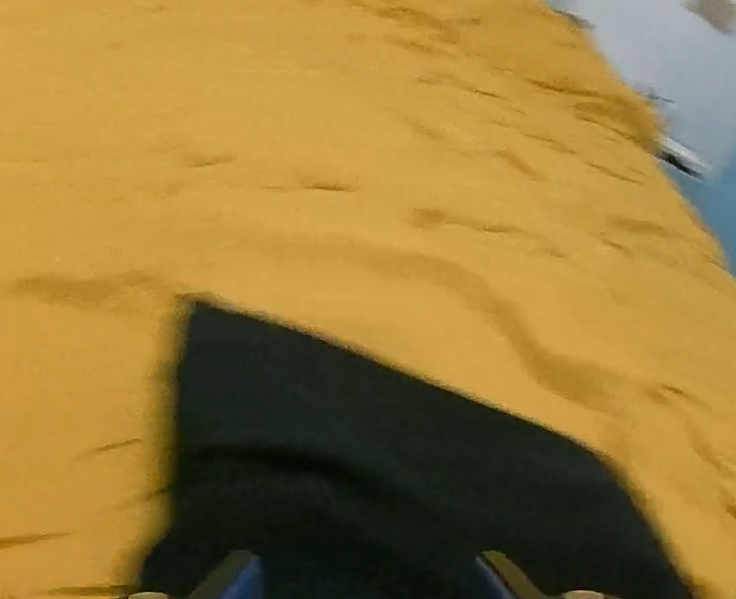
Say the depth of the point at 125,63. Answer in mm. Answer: 551 millimeters
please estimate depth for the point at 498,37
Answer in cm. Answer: 120.0 centimeters
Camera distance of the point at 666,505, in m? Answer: 0.368 meters
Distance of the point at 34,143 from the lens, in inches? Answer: 15.6 inches
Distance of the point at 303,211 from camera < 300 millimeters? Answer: no
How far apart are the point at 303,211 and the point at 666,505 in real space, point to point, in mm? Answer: 281 millimeters
